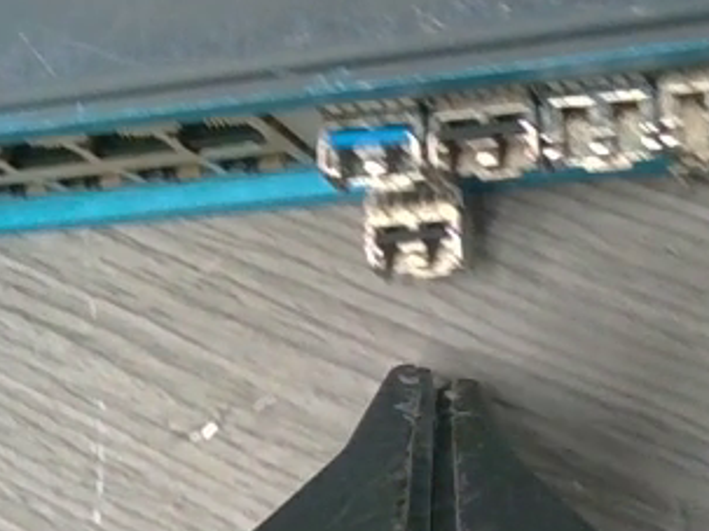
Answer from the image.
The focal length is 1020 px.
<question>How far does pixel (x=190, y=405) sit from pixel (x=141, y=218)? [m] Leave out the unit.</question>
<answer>0.032</answer>
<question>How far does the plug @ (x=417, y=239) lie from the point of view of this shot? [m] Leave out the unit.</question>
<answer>0.145</answer>
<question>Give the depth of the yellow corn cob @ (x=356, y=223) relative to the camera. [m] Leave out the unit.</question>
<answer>not in view</answer>
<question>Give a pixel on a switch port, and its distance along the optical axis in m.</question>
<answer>(x=368, y=143), 0.127 meters</answer>
